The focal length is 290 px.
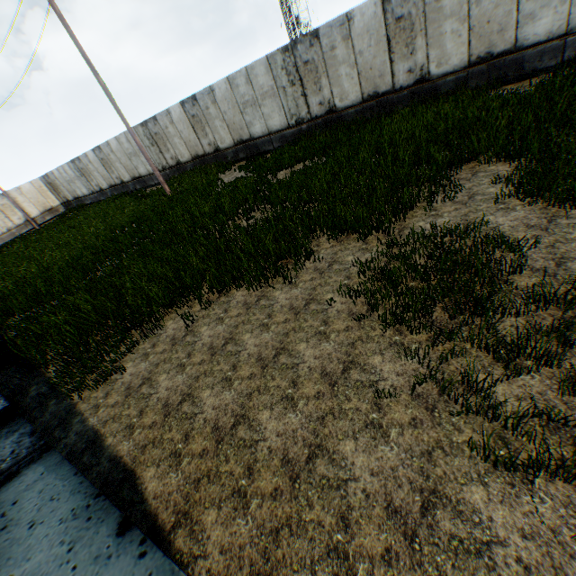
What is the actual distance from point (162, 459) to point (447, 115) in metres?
10.6

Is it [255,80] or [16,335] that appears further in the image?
[255,80]

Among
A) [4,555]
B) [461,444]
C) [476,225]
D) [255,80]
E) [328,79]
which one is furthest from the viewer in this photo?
[255,80]

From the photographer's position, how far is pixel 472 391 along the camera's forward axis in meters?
2.65

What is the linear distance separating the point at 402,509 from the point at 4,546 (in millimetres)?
3867

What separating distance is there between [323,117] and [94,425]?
45.3ft

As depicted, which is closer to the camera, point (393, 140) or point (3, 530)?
point (3, 530)

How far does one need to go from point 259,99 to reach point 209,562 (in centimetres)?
1600

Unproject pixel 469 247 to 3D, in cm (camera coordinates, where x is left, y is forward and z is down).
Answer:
(-265, 420, -60)

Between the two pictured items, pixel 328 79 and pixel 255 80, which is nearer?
pixel 328 79

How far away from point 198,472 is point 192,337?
91.0 inches

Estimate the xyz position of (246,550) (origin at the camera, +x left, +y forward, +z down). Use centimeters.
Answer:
(34, 235, 214)

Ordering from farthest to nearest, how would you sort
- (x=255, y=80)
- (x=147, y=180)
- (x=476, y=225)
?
1. (x=147, y=180)
2. (x=255, y=80)
3. (x=476, y=225)

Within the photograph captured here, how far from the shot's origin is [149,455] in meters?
3.38

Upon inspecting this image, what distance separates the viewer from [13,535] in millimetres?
2961

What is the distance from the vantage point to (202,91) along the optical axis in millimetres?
14773

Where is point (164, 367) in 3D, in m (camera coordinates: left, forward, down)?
(1.96, 4.55, 1.26)

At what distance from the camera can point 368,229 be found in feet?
17.1

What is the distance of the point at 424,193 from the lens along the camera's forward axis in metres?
5.49

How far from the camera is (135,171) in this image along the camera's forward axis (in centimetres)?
2144

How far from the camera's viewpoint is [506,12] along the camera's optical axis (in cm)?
866

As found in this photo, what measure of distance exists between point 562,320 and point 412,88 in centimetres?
1150

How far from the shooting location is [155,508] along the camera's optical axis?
113 inches
